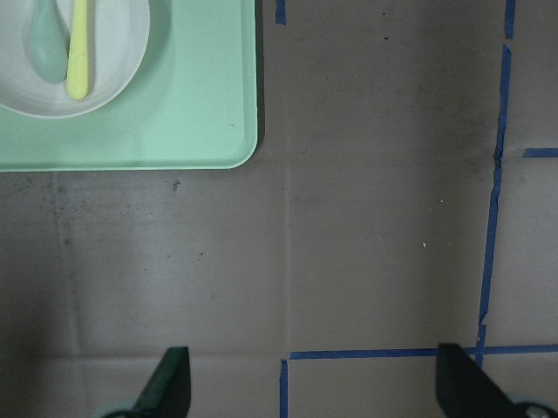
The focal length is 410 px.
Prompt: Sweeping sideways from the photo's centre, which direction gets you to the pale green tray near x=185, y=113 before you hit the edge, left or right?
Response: Left

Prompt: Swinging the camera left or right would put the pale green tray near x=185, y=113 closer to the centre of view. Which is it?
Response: Left

